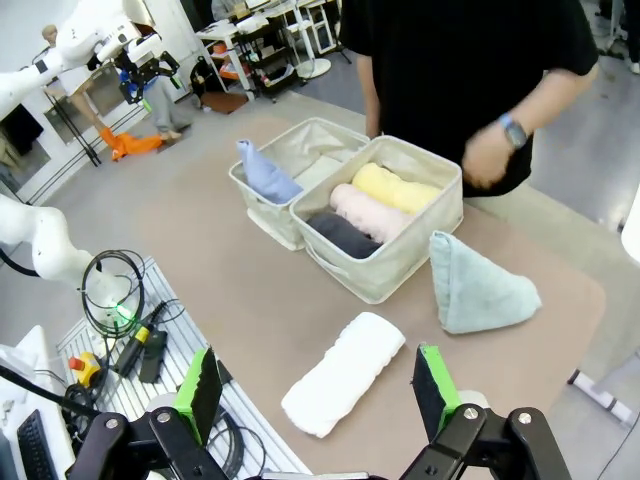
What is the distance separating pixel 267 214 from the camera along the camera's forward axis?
2.557 ft

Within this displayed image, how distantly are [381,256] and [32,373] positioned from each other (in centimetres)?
113.5

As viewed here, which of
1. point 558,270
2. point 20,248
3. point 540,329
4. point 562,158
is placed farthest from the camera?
point 20,248

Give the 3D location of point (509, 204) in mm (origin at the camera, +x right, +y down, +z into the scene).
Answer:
(1032, -240, 1791)

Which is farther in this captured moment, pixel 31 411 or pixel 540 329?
pixel 31 411

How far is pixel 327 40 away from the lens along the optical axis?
344.9cm

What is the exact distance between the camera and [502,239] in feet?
2.201

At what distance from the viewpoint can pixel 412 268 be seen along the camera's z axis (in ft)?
2.179

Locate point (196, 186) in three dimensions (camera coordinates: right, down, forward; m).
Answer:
(-0.379, -0.190, 1.058)

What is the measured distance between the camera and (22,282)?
264.9cm

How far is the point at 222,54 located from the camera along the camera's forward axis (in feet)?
9.980

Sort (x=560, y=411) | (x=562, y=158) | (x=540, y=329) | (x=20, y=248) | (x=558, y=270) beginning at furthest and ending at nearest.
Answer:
(x=20, y=248), (x=562, y=158), (x=560, y=411), (x=558, y=270), (x=540, y=329)

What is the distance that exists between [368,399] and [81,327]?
1.005 meters

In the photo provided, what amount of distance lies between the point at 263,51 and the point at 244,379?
3.047m

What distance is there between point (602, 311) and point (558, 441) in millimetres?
930

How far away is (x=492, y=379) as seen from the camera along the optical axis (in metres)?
0.521

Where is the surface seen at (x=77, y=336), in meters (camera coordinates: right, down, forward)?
(-0.814, 0.295, 1.003)

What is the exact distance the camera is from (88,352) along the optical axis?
2.870ft

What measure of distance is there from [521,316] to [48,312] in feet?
9.973

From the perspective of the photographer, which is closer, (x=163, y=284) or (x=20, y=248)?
(x=163, y=284)

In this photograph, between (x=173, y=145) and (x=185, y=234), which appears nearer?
(x=185, y=234)

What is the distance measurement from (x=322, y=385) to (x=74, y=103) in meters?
3.968

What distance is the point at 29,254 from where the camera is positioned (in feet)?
9.549
